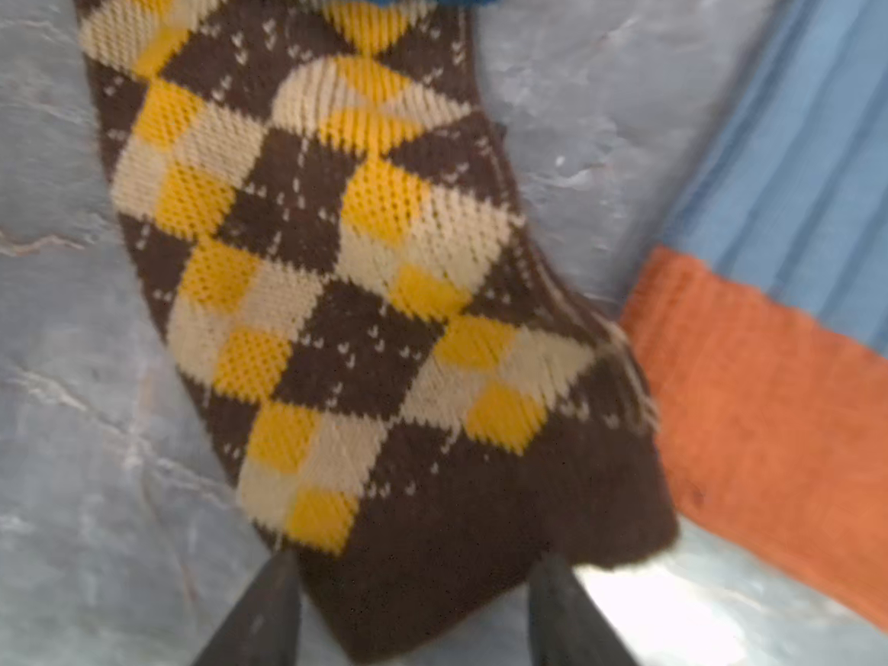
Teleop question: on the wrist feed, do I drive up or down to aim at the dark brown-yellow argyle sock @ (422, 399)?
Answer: up
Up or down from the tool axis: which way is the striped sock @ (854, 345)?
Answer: up
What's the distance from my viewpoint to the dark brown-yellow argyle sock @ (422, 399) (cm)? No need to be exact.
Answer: 9cm
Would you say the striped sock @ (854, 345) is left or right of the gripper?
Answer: right
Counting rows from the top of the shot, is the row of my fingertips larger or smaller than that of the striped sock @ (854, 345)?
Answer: larger
